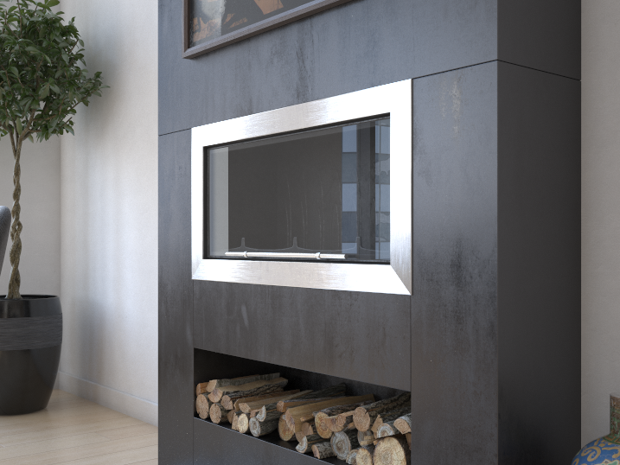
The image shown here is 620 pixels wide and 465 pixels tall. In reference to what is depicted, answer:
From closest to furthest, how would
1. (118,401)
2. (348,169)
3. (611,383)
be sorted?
1. (611,383)
2. (348,169)
3. (118,401)

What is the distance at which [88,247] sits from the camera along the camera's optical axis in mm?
4039

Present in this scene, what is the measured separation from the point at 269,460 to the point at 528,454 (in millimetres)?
842

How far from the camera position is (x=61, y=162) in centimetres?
433

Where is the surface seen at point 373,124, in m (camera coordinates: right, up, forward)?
(0.16, 0.27, 1.92)

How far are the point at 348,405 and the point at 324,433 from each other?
0.11m

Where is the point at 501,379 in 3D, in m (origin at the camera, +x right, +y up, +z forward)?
(0.41, -0.31, 1.61)

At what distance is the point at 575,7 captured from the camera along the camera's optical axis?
180cm

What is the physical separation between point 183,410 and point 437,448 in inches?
45.5

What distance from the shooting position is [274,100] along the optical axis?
223 centimetres

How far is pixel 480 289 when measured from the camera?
5.39ft

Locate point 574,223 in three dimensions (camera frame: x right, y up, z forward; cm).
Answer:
(62, 2, 179)

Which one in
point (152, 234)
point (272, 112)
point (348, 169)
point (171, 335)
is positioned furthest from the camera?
point (152, 234)

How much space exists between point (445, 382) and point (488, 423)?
0.45 feet

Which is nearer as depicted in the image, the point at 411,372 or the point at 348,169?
the point at 411,372

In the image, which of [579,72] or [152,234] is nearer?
[579,72]

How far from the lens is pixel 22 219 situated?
4205 millimetres

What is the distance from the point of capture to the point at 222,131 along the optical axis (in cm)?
244

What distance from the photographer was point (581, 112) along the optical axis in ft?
5.95

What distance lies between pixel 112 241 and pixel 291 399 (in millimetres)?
1806

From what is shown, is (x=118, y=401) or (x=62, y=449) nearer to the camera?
(x=62, y=449)

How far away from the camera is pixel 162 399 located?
2743mm

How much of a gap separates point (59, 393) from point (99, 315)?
0.58 m
